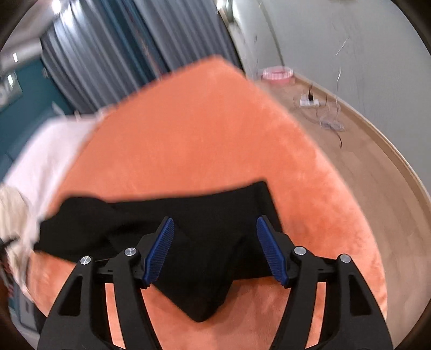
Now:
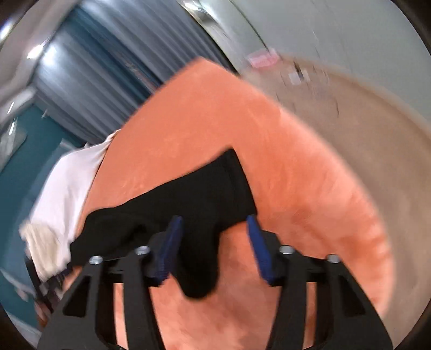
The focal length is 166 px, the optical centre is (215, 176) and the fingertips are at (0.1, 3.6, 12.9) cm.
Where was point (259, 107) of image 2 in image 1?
[281, 128]
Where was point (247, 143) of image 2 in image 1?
[265, 164]
